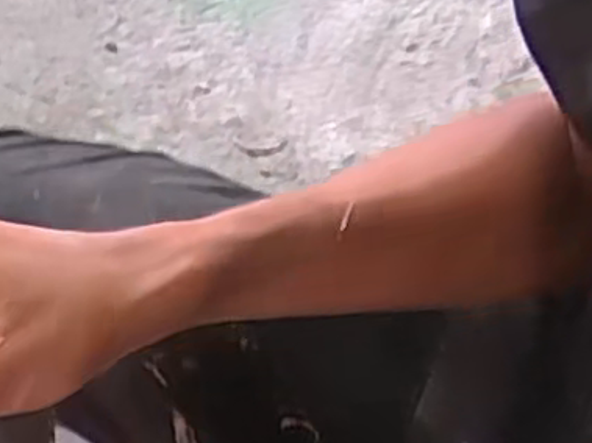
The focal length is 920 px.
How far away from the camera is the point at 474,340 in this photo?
466 millimetres

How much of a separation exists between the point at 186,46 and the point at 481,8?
0.315 metres

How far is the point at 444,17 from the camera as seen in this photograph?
3.390 ft

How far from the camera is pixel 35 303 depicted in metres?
0.253

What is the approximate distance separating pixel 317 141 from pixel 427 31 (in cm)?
18.9

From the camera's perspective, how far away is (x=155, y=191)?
48.3 centimetres

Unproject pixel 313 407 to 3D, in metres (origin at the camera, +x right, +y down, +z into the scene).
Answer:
(0.008, 0.095, 0.474)

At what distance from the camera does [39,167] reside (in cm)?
48.2

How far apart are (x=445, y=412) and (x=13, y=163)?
10.17 inches

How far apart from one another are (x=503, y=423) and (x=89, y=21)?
0.654 metres

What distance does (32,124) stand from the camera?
864 millimetres

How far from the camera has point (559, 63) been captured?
1.277ft

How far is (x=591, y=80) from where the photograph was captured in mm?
379

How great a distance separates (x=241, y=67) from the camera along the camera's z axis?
954 millimetres

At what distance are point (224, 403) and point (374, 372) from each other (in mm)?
76

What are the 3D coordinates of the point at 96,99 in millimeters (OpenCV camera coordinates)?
(-195, -121, 894)

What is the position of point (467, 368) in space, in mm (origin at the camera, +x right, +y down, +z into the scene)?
(81, 72, 467)

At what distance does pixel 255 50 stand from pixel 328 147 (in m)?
0.137
